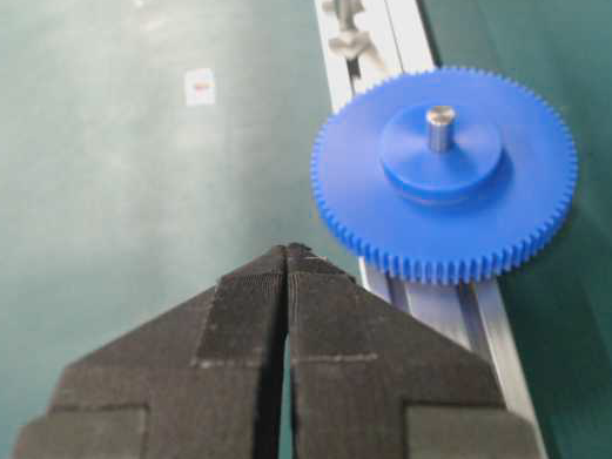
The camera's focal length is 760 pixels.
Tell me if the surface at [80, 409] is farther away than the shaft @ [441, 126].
No.
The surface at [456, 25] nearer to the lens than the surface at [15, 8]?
Yes.
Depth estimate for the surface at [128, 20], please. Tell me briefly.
From the lens, the surface at [128, 20] is about 20.2 inches away.
